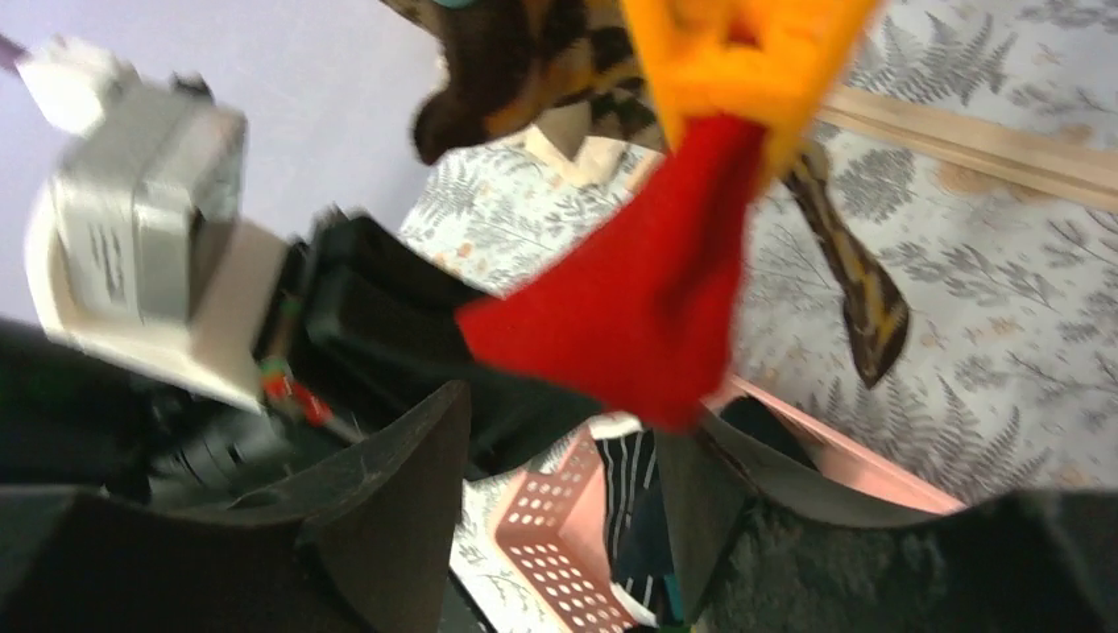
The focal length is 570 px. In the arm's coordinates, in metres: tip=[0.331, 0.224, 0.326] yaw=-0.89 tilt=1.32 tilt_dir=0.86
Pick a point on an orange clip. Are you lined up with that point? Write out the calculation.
Orange clip: pixel (744, 66)
Spot straight below the gripper: (833, 493)
Offset right in the picture ≈ 0.075 m, after correcting for the viewing angle (in raw pixels, the point is left of the landing spot)
Offset up in the picture ≈ 0.005 m
Picture right, in the arm's axes = (cos(yaw), sin(yaw)) = (cos(-0.89), sin(-0.89)) = (0.629, -0.777)
Picture up, in the arm's axes = (-sin(yaw), cos(yaw)) = (0.777, 0.629)
Move = offset right · picture right + offset up · picture up = 0.075 · (0.629, -0.777) + 0.005 · (0.777, 0.629) = (0.051, -0.055) m
Goal = tip + move = (0.331, 0.224) + (0.051, -0.055) = (0.382, 0.169) m
Length of the move = √(0.051² + (-0.055)²) = 0.075 m
Lined up (within 0.02 m)? 0.075 ≥ 0.02, so no
